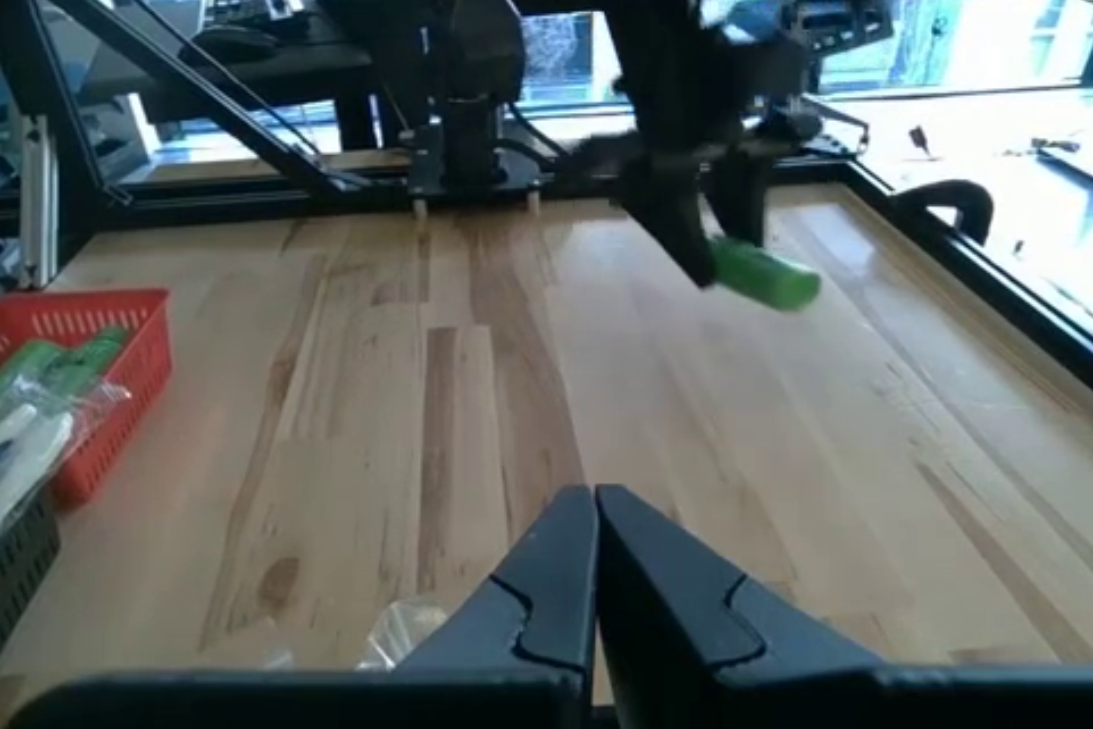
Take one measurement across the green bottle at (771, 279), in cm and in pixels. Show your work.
Physical size ≈ 6.4 cm
Opposite edges: (713, 256), (814, 297)
Size in pixels = √((814 − 713)² + (297 − 256)²) = 109 px
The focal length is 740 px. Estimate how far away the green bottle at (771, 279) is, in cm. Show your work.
Depth = focal length × physical size / size in pixels = 740 × 6.4 / 109 = 43.4 cm
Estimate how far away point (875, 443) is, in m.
0.413
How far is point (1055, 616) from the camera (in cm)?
31.7
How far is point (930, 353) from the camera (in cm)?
48.6
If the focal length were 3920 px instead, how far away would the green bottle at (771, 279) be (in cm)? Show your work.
Depth = focal length × physical size / size in pixels = 3920 × 6.4 / 109 = 230.2 cm
